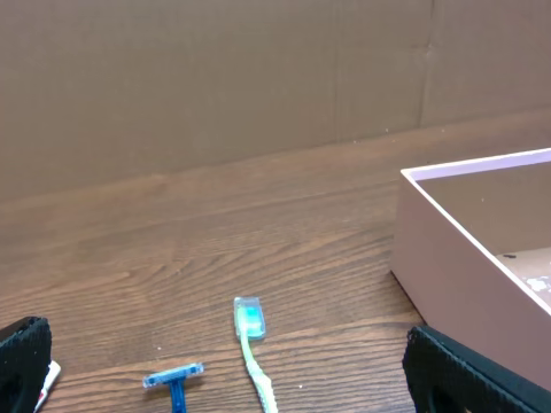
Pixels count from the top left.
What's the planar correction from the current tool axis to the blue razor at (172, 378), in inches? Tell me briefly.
It's 1.5 in to the left and 5.9 in down.
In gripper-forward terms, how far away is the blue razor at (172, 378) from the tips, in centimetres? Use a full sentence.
Moving straight along its axis, the tool tip reaches the level of the blue razor at (172, 378) after 11.1 cm.
